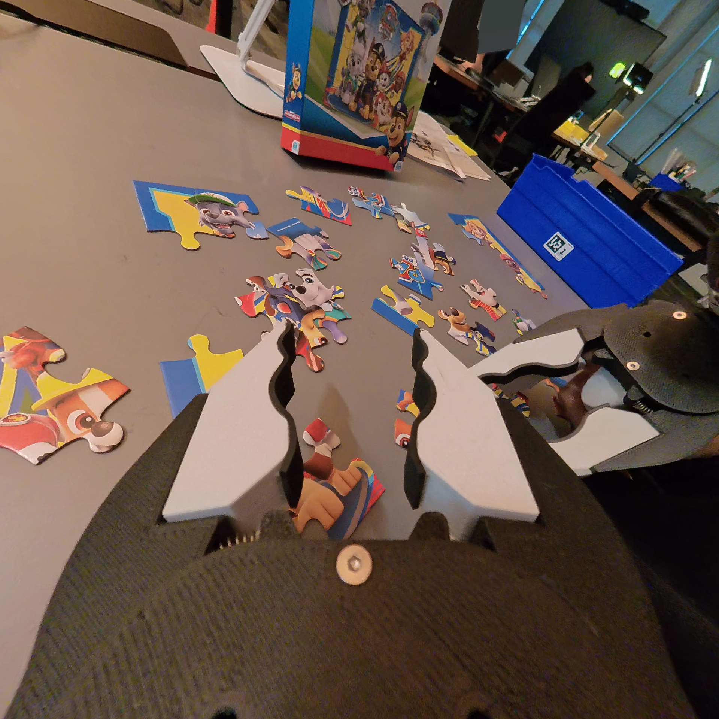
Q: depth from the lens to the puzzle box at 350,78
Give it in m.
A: 0.328m
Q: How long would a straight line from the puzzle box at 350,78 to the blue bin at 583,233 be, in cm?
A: 41.9cm
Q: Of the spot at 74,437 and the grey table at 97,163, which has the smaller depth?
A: the spot at 74,437
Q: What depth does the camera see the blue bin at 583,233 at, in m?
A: 0.488m
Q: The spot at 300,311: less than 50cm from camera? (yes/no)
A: yes
